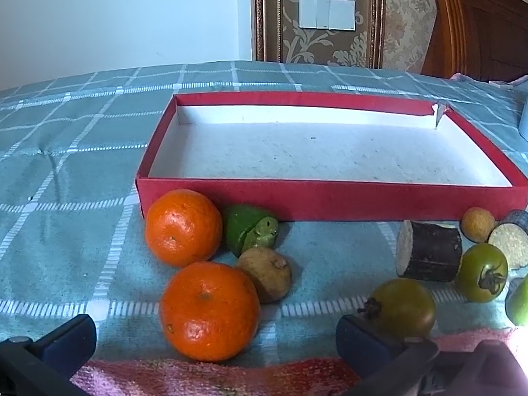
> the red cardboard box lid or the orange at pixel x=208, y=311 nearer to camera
the orange
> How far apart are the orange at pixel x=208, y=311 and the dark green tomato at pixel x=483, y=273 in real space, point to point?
149 millimetres
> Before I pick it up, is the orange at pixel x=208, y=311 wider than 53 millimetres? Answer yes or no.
no
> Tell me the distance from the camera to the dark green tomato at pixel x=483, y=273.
158 millimetres
